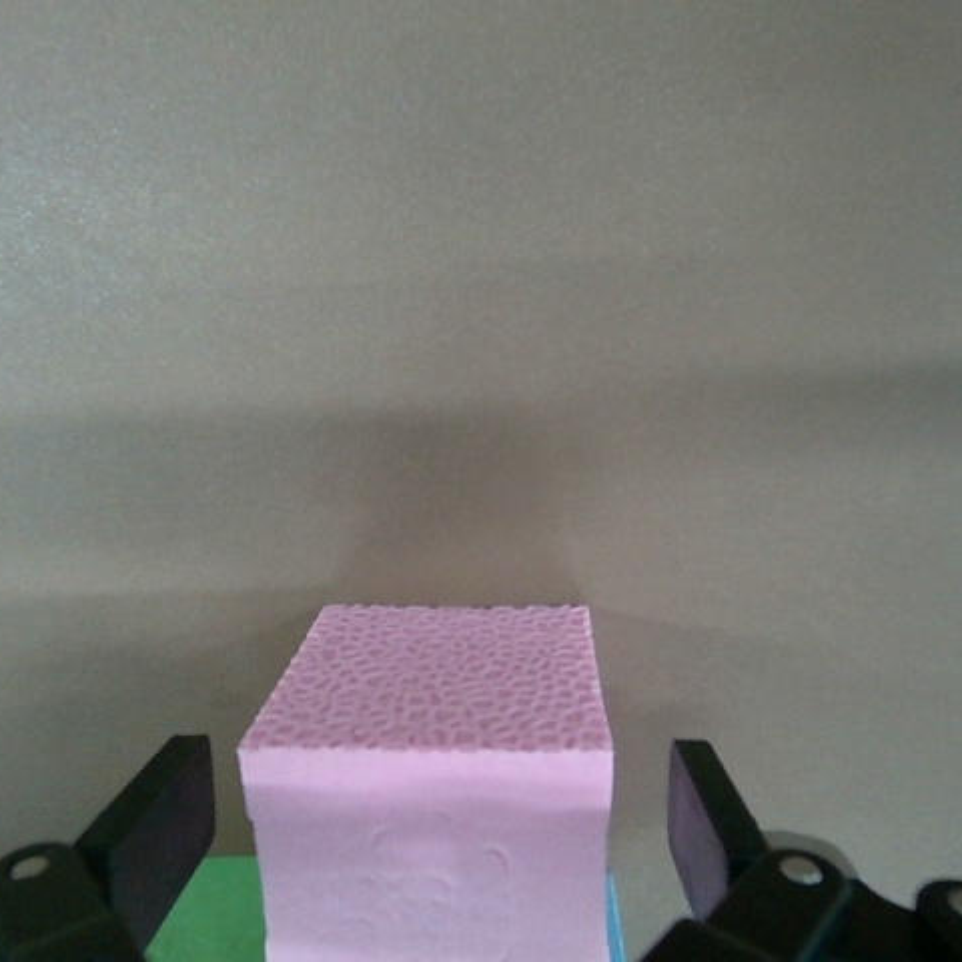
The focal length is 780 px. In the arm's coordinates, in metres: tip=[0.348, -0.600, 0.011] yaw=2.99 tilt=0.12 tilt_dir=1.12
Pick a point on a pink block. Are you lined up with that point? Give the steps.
Pink block: at (427, 804)
Spot straight below the gripper: (440, 783)
Error right in the picture ≈ 0.003 m
Error up in the picture ≈ 0.023 m, after correcting for the viewing angle (in raw pixels, the point is below the landing spot)
Picture right, in the arm's axes = (cos(yaw), sin(yaw)) = (cos(2.99), sin(2.99)) = (-0.989, 0.151)
Picture up, in the arm's axes = (-sin(yaw), cos(yaw)) = (-0.151, -0.989)
Move = error right × picture right + error up × picture up = 0.003 × (-0.989, 0.151) + 0.023 × (-0.151, -0.989) = (-0.006, -0.022) m
Target = tip + move = (0.348, -0.600) + (-0.006, -0.022) = (0.342, -0.622) m
Distance to move = √((-0.006)² + (-0.022)²) = 0.023 m
Lined up (within 0.02 m)? 0.023 ≥ 0.02, so no
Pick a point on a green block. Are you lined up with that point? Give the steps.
Green block: at (221, 912)
Spot straight below the gripper: (440, 783)
Error right in the picture ≈ -0.051 m
Error up in the picture ≈ -0.034 m
Picture right, in the arm's axes = (cos(yaw), sin(yaw)) = (cos(2.99), sin(2.99)) = (-0.989, 0.151)
Picture up, in the arm's axes = (-sin(yaw), cos(yaw)) = (-0.151, -0.989)
Move = error right × picture right + error up × picture up = -0.051 × (-0.989, 0.151) + (-0.034) × (-0.151, -0.989) = (0.056, 0.026) m
Target = tip + move = (0.348, -0.600) + (0.056, 0.026) = (0.404, -0.574) m
Distance to move = √(0.056² + 0.026²) = 0.062 m
Lined up (within 0.02 m)? 0.062 ≥ 0.02, so no
